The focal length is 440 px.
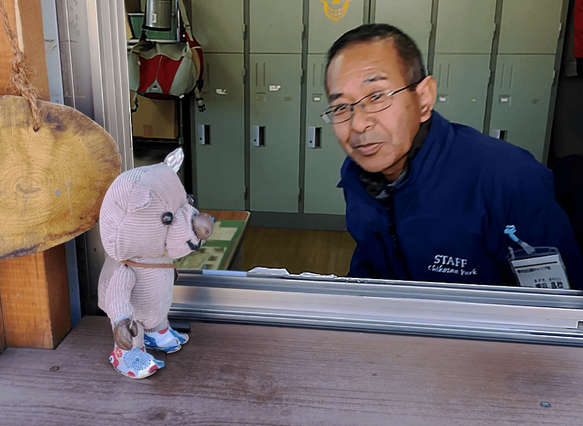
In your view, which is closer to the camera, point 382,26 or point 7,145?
point 7,145

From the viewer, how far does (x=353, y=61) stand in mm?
1730

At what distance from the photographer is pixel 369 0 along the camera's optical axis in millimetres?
3072

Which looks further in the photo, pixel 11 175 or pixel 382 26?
pixel 382 26

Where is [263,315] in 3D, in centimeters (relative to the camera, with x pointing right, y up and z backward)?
(-6, -23, -98)

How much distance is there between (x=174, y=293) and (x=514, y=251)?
48.7 inches

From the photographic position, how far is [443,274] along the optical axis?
5.39 ft

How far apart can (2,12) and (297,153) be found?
116 inches

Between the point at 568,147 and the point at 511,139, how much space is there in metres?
0.37

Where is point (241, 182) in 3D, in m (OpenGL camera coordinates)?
(-0.42, 0.26, -3.73)

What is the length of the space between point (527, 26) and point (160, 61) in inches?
101

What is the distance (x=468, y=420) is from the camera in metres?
0.69

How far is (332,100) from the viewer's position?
1877 mm

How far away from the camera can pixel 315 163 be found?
3.59 m

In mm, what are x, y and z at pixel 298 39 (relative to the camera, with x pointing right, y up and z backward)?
(56, 1309, -3312)

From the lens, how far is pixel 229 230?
6.98ft

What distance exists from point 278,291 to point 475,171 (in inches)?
40.5

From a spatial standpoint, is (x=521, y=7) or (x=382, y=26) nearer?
(x=382, y=26)

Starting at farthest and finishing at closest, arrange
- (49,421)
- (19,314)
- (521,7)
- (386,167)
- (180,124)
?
(180,124), (521,7), (386,167), (19,314), (49,421)

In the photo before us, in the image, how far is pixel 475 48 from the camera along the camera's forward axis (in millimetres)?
3100

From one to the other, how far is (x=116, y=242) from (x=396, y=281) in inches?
23.9

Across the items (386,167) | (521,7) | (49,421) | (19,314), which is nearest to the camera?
(49,421)

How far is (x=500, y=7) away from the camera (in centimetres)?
302
